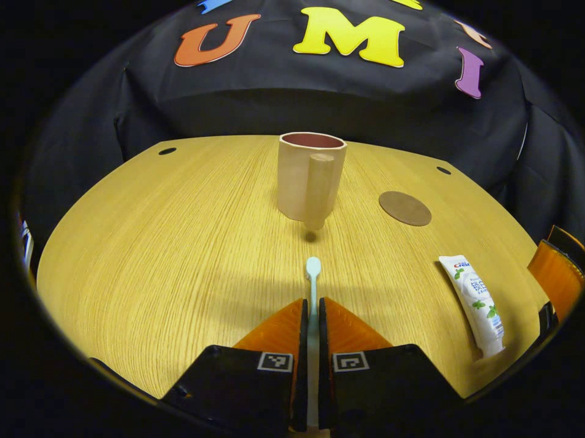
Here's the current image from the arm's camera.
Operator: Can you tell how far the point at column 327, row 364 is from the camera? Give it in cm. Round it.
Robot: I'd estimate 6 centimetres.
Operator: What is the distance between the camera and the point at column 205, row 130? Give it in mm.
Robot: Estimated at 508 millimetres.
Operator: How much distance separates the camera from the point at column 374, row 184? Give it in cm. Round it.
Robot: Maybe 30 centimetres.
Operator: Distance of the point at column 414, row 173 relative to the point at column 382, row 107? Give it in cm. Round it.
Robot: It comes to 27 centimetres.
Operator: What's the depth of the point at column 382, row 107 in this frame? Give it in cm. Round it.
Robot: Maybe 44 centimetres.
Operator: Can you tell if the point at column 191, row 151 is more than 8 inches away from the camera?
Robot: yes
